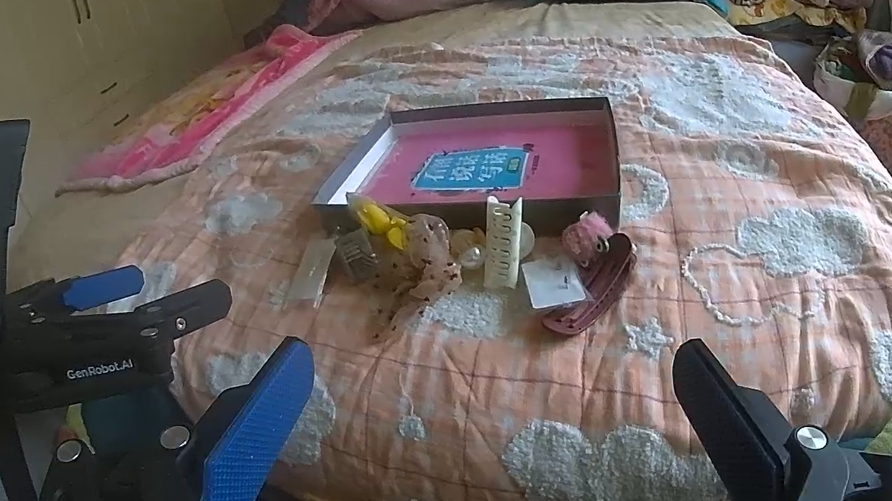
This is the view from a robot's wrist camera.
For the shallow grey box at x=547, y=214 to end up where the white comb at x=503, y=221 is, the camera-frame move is 3.8 cm left, 0.6 cm down and 2.8 cm back.
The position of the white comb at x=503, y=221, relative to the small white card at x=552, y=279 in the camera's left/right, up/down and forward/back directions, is 3.8 cm left, 4.6 cm up and 0.8 cm forward.
